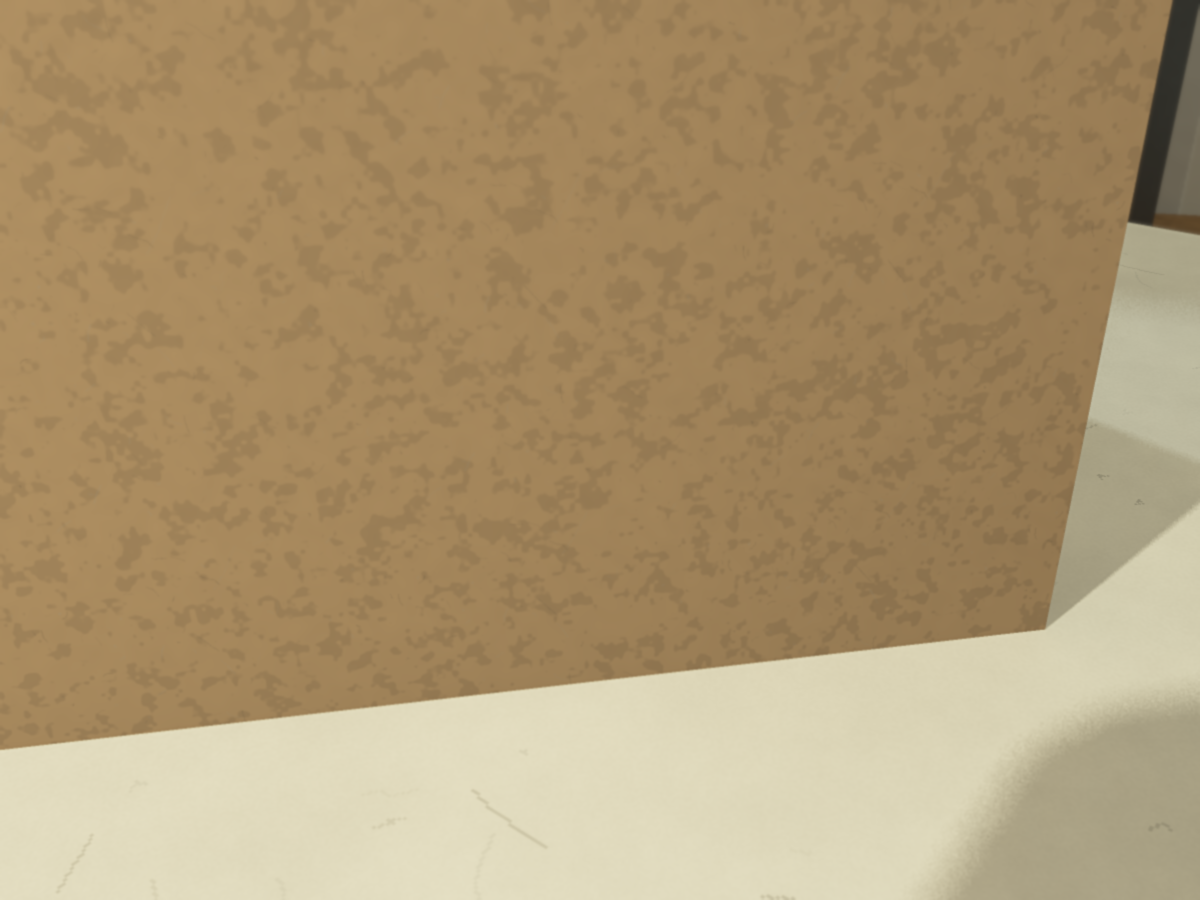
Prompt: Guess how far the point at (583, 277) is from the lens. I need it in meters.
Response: 0.205 metres

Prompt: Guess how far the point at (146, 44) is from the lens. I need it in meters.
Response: 0.177 metres

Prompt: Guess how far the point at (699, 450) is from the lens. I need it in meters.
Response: 0.225 metres

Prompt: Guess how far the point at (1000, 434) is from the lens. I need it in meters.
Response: 0.234 metres

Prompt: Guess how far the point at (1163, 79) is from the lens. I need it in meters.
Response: 2.242 metres

